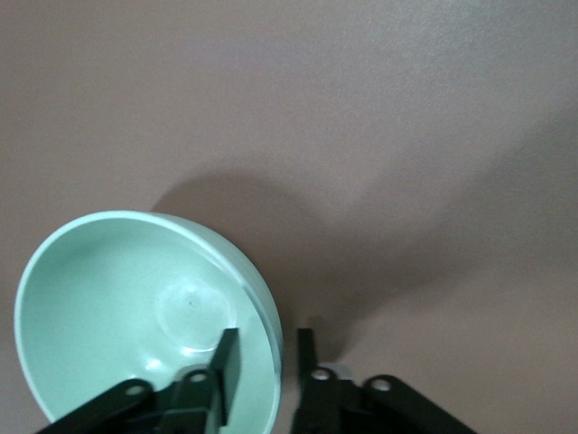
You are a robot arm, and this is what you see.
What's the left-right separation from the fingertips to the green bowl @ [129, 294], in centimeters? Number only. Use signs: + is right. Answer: -8
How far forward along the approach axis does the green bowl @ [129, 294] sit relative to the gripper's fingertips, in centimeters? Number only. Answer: 3
